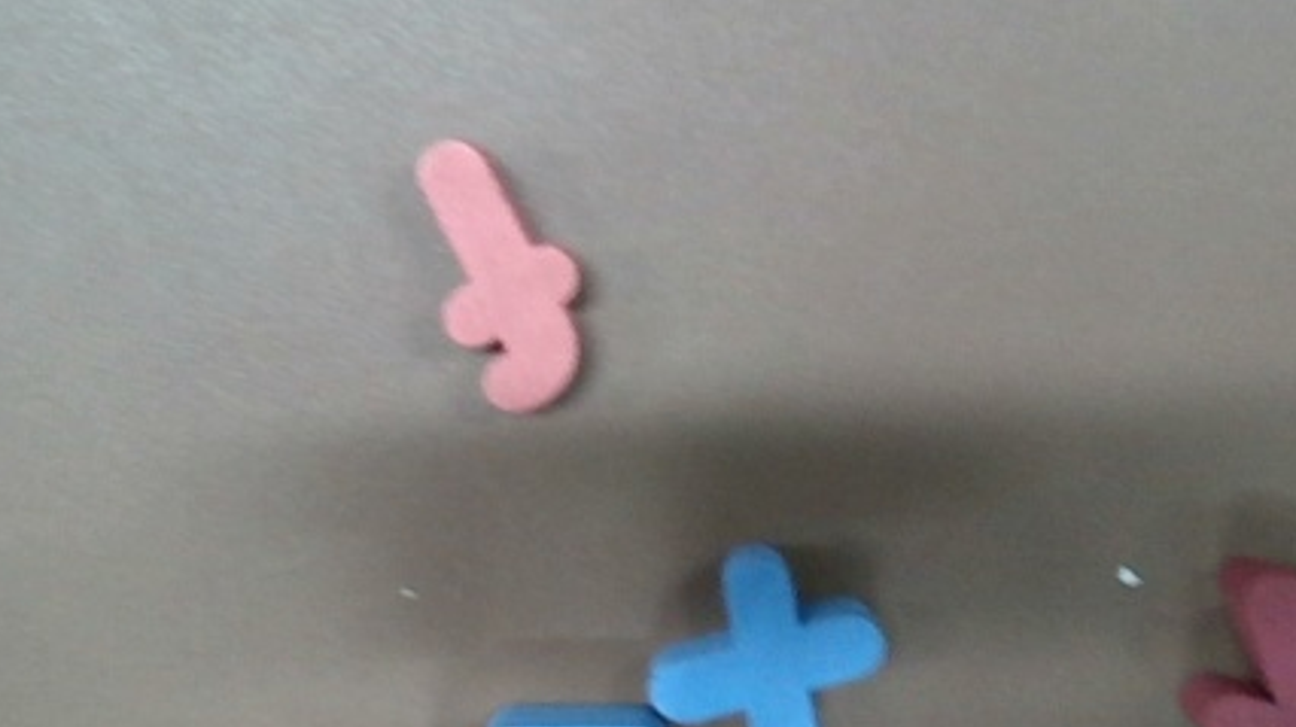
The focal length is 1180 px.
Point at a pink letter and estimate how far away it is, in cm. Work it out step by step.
Pixel: (503, 272)
Opposite edges: (485, 154), (533, 411)
Apparent size = √((533 − 485)² + (411 − 154)²) = 261 px
Actual size ≈ 3.2 cm
Depth = focal length × actual size ÷ apparent size = 1180 × 3.2 ÷ 261 = 14.5 cm
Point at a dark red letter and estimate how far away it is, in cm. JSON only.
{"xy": [1294, 667], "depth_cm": 14.8}
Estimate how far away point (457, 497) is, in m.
0.154
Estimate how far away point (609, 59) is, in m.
0.147
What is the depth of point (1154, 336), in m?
0.151
